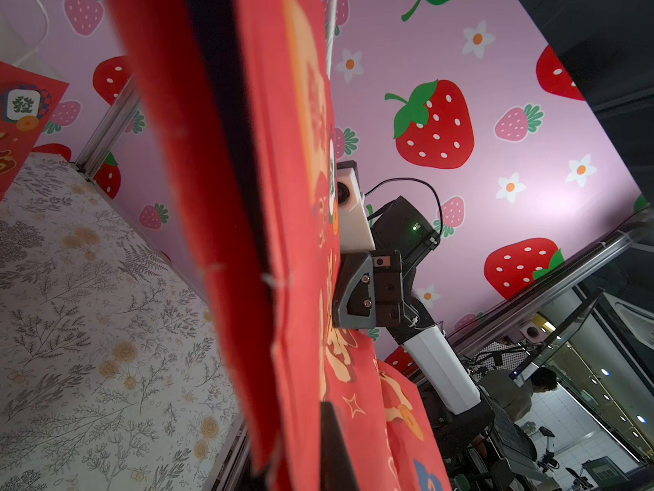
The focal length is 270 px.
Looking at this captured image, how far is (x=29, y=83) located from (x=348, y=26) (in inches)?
21.14

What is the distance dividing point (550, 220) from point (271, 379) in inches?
29.29

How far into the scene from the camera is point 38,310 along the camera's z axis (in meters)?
0.413

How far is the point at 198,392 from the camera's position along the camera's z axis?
1.713ft

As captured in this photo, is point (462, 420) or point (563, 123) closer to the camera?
point (462, 420)

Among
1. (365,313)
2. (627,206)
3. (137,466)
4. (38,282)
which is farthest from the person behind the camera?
(627,206)

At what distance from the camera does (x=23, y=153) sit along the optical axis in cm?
40.4

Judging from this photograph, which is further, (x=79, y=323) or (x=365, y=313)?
(x=79, y=323)

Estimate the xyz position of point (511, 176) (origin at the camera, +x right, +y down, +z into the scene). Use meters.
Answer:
(0.392, -0.137, 0.594)

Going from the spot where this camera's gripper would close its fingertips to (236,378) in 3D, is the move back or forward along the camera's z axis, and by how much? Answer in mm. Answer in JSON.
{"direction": "back", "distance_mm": 35}

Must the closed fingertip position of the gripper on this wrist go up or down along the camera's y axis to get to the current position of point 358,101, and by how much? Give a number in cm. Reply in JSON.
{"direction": "up", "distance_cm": 34.8}

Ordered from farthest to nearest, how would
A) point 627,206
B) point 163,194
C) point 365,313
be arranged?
point 163,194
point 627,206
point 365,313

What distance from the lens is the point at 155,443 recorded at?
41.2cm

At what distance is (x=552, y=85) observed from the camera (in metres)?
0.548

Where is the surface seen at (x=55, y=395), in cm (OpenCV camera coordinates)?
(-36.9, 19.1, 36.1)

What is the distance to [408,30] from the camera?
0.569 metres

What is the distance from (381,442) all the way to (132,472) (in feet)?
1.485

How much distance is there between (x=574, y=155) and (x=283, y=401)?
751 mm

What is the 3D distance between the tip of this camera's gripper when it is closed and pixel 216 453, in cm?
51.6

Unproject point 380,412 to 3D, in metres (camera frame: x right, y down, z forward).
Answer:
(0.026, 0.075, 0.129)

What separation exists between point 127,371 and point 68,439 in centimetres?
11.5

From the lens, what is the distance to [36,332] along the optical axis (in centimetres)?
39.3

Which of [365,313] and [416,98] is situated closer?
[365,313]

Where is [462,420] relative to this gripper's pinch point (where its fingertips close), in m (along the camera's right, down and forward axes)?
(0.209, 0.198, 0.320)

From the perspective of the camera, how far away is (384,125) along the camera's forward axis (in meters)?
0.613

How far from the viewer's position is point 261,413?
5.9 centimetres

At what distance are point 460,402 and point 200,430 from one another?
442mm
